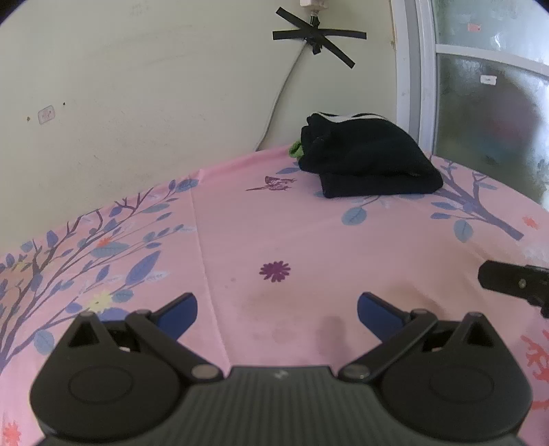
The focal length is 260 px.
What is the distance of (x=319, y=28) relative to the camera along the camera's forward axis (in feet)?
1.279

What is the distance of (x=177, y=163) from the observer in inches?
16.44

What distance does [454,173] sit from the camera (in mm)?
364

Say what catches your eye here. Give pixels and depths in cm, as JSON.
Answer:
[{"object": "pink sheet", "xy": [292, 240], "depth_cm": 25.5}]

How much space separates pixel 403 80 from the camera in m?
0.510

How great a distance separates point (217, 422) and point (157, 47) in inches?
18.41

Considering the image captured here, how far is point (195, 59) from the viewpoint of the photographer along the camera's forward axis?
337mm

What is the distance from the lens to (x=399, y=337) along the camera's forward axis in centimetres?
7.4

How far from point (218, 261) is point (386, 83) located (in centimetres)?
59.1

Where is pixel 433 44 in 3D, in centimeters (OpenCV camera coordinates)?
(35.5, -44.1, 38.3)

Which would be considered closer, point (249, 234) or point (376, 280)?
point (376, 280)

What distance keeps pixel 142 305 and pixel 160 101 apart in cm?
33.1

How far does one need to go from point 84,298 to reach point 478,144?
2.433 feet

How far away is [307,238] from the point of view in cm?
25.5

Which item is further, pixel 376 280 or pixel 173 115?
pixel 173 115

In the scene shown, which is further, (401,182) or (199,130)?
(199,130)

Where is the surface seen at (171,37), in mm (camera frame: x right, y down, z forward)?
(-178, -325, 297)

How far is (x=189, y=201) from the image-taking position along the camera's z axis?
1.223 feet
